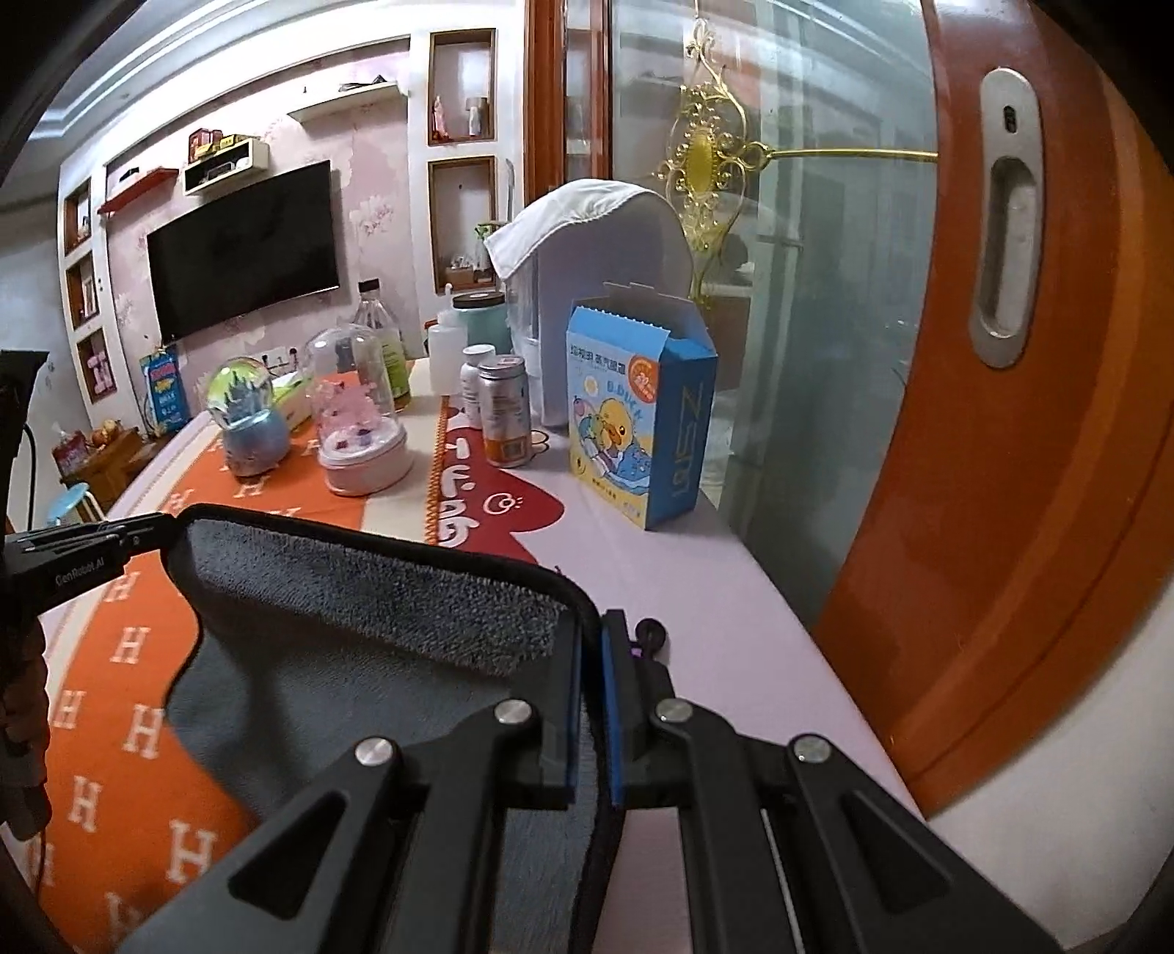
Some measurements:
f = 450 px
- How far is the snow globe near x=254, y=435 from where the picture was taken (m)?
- The camera is 0.455m from the snow globe near x=254, y=435.
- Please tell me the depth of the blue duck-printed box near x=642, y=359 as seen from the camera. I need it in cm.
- Estimated at 32.3cm.
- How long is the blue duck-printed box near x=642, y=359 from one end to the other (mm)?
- Estimated 208mm.
